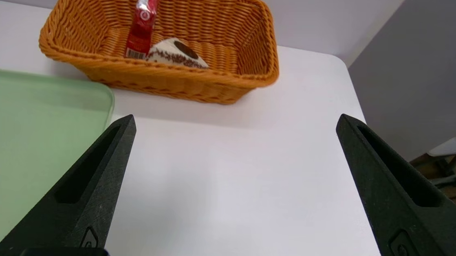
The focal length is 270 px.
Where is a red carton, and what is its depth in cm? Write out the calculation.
Pixel: (140, 34)
Opposite edges: (133, 22), (153, 26)
Apparent size = sqrt((153 - 133)^2 + (26 - 22)^2) = 20 px
Real size ≈ 2.7 cm
Depth = focal length * real size / apparent size = 270 * 2.7 / 20 = 36.5 cm
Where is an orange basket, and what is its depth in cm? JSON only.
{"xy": [218, 20], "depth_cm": 44.2}
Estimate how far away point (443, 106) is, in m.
0.65
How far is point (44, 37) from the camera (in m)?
0.31
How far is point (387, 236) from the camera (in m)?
0.08
